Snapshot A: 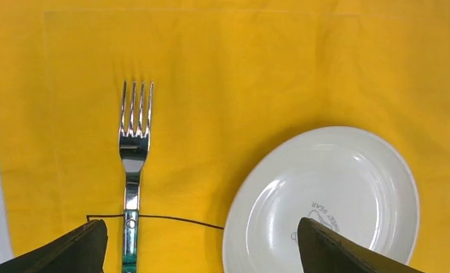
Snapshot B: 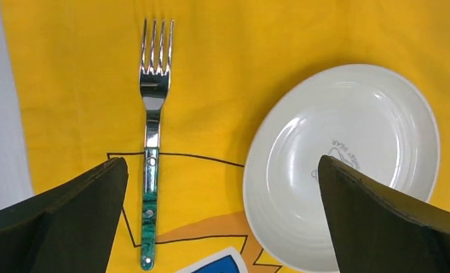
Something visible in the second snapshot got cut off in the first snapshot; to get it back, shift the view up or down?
down
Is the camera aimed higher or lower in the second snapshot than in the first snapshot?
lower
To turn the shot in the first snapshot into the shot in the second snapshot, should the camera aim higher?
no
